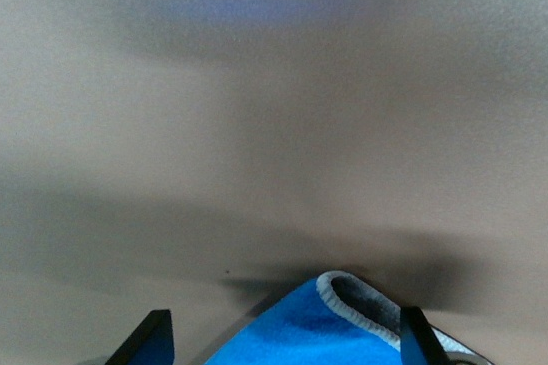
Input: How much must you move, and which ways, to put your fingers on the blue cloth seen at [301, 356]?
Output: Getting the fingertips onto the blue cloth seen at [301, 356] requires moving 0.6 cm to the right, 1.9 cm down and 0.2 cm back.
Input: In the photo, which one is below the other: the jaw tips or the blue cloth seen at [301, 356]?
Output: The blue cloth seen at [301, 356] appears below the jaw tips in the photo.
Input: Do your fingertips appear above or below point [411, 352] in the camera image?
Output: In the camera image, the fingertips are above point [411, 352].
